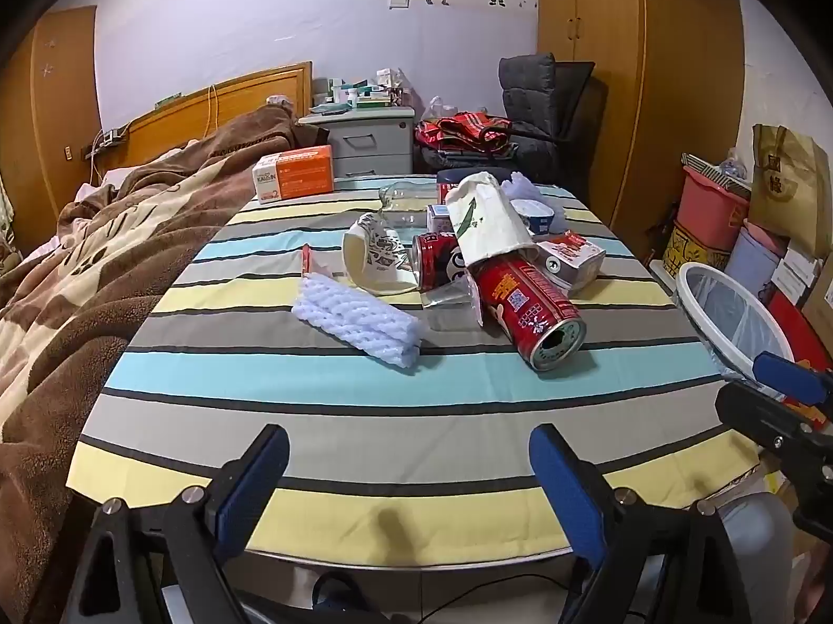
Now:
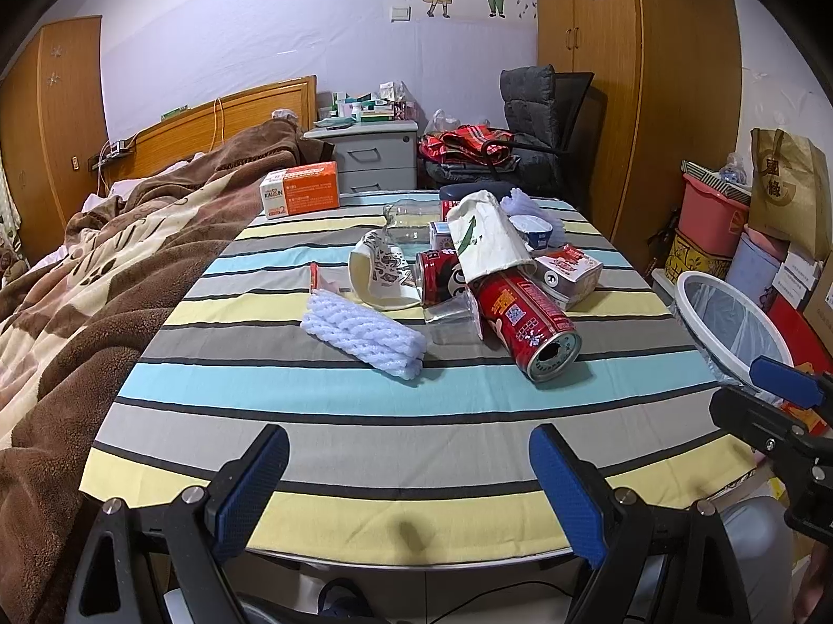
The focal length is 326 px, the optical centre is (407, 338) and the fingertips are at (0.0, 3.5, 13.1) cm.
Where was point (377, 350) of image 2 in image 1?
[372, 337]
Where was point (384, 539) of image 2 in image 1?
[380, 537]
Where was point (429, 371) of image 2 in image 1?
[427, 358]
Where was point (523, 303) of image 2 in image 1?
[526, 288]
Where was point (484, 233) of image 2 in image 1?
[485, 215]
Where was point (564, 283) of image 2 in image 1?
[566, 269]
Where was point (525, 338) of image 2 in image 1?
[528, 325]
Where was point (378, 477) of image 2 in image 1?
[373, 471]
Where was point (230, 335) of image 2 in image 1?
[220, 321]
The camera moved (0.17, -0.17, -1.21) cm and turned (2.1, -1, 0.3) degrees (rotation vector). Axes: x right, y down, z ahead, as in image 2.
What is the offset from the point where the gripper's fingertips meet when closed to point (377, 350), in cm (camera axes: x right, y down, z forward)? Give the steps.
Same point in image 1: (372, 337)
Lens distortion: small
With the camera's turn undone = (372, 337) rotated by (-2.1, 1, -0.3) degrees = (378, 349)
Disparity in x = 378 - 377 = 1 px, too small to triangulate
Depth by eye ≈ 23.1 cm
Right of the camera = (x - centre x) * depth / focal length = (377 - 407) * 23.1 / 326 = -2.1 cm
Down from the camera = (y - centre y) * depth / focal length = (350 - 338) * 23.1 / 326 = 0.9 cm
From the fingertips = (right, down, depth) - fingertips = (-2.1, 0.9, 23.1) - (0.0, 3.5, 13.1) = (-2.1, -2.6, 10.0) cm
Would closing now pinch that exact spot? no
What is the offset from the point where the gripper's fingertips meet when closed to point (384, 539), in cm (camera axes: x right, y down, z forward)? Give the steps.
Same point in image 1: (380, 537)
Lens distortion: too large to triangulate
Depth by eye ≈ 14.9 cm
Right of the camera ≈ -1.2 cm
Down from the camera ≈ 10.7 cm
From the fingertips = (right, down, depth) - fingertips = (-1.2, 10.7, 14.9) - (0.0, 3.5, 13.1) = (-1.2, 7.2, 1.8) cm
Would closing now pinch that exact spot? no
